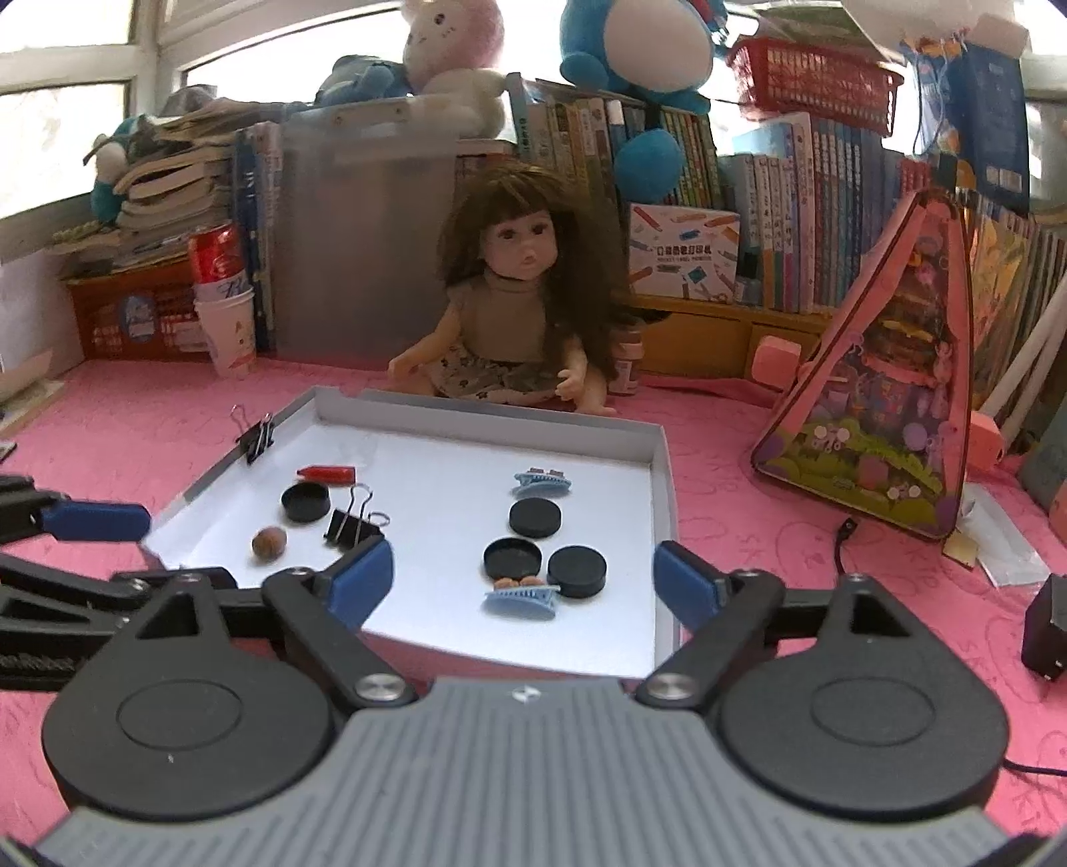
If the black disc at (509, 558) is to end up where the small brown nut at (268, 543) is now, must it go right or left in the camera view?
Answer: left
Someone facing the camera is told to glance toward the black round cap at (305, 501). With 12 o'clock straight ahead, should they glance nearer 9 o'clock or 3 o'clock?
Answer: 3 o'clock
After an up-down flip of the picture, where would the black disc sit relative to the small brown nut at (268, 543): right or left?
Answer: right
Sweeping the black round cap at (305, 501) farther from the black puck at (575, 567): fingers go on which side of the black round cap at (305, 501), left or right, in the camera view?
Answer: right
